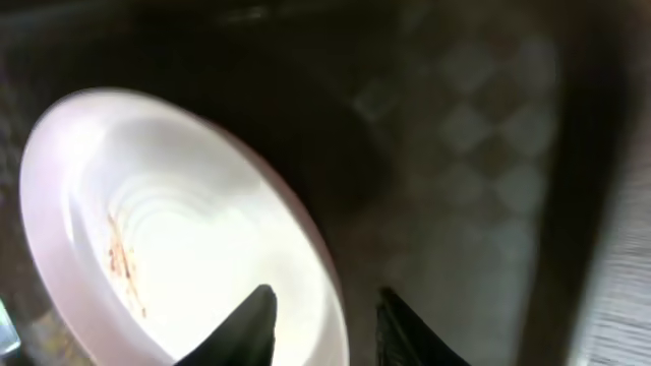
**In this wrist-cam shot, is the tray seen at (468, 164) on the left or the right side of the fingers?**
right

**The tray seen at (468, 164): how far above or below the gripper axis, as the wrist camera sees it? I need it in m. Positive means up.**
0.03

**In the direction the gripper is pointing, how far off is the tray seen at (468, 164)? I need it in m.**
0.03

